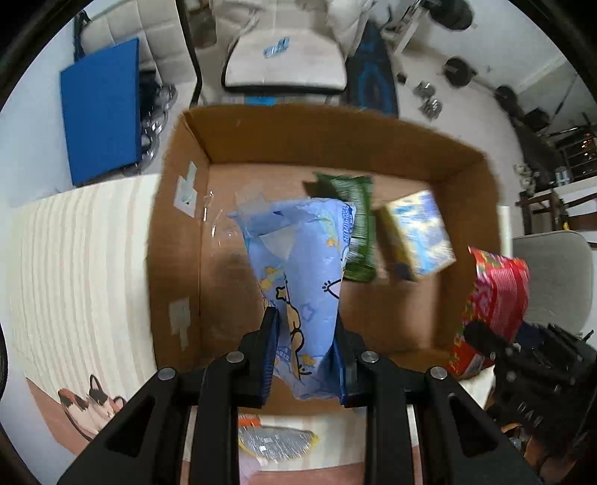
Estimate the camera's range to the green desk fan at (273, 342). This image doesn't seem to have a green desk fan in it.
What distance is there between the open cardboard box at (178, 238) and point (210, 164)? about 107 millimeters
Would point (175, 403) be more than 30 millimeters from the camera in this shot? yes
